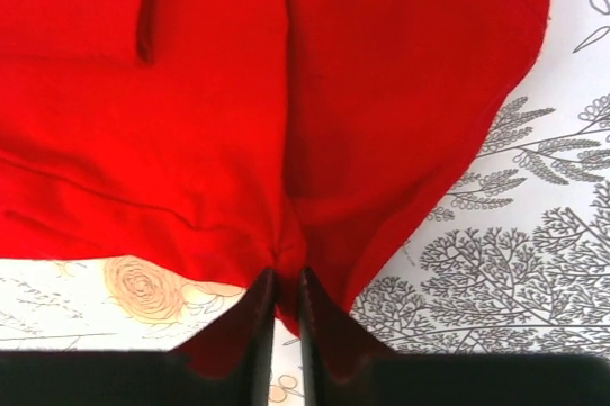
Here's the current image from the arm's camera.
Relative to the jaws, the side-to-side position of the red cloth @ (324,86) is 12 millimetres to the right.
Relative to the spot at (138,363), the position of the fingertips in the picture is higher.
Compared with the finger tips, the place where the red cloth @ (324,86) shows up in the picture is higher.
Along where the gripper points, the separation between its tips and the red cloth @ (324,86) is 41 millimetres.
